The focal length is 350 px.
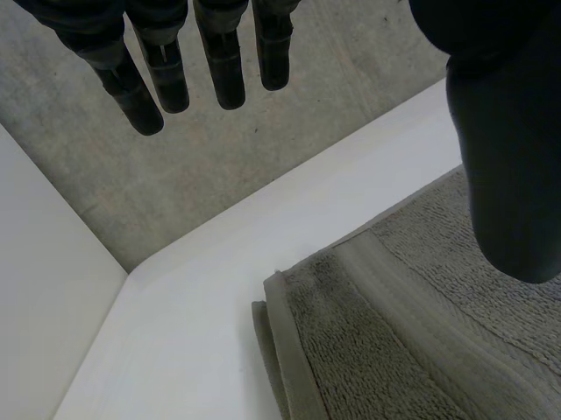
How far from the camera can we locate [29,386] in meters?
0.341

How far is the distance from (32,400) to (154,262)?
0.972 ft

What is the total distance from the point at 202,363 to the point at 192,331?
5.7 cm

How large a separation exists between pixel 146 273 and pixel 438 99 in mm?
569

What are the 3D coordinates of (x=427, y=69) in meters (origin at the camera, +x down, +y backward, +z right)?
(-0.280, -0.666, 0.284)

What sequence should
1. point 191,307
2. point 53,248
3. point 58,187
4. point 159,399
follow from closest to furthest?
point 159,399 → point 191,307 → point 53,248 → point 58,187

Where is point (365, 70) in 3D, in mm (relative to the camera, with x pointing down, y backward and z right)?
(-269, -645, 159)

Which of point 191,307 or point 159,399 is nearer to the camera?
point 159,399

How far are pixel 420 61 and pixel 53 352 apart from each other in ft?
2.450

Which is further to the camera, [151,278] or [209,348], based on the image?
[151,278]

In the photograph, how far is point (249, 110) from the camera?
0.628 m

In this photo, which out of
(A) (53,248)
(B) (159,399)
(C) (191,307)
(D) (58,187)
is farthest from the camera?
(D) (58,187)

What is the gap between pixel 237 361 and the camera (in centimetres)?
25.6

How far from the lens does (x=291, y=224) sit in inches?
16.81

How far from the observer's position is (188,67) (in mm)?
590

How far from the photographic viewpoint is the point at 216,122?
0.624 m

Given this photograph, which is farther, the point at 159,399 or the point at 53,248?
the point at 53,248

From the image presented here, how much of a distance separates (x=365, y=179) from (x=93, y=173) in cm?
48.0

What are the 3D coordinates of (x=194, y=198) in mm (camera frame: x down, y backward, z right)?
(-28, -656, -166)

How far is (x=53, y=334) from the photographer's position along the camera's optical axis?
40.7 cm

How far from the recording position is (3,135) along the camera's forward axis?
0.547 m

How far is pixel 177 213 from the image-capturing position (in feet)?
2.163

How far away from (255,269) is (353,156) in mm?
262
